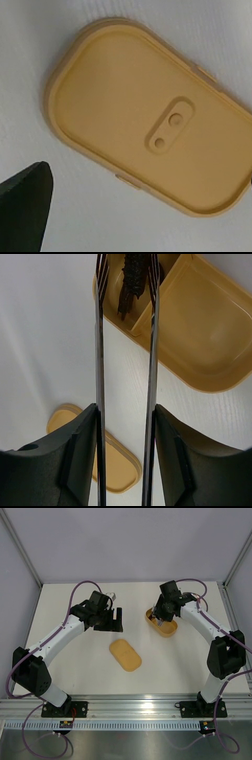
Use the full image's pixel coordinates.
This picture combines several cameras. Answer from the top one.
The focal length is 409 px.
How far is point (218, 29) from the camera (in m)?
0.307
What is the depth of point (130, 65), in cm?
28.8
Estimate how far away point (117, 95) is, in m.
0.290
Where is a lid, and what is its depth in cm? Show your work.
Location: (155, 117)
Edge pixels: (118, 176), (192, 62)
Apparent size = √((192 − 118)² + (176 − 62)²) = 136 px
Actual size ≈ 10.1 cm
Depth = focal length × actual size ÷ apparent size = 409 × 10.1 ÷ 136 = 30.4 cm
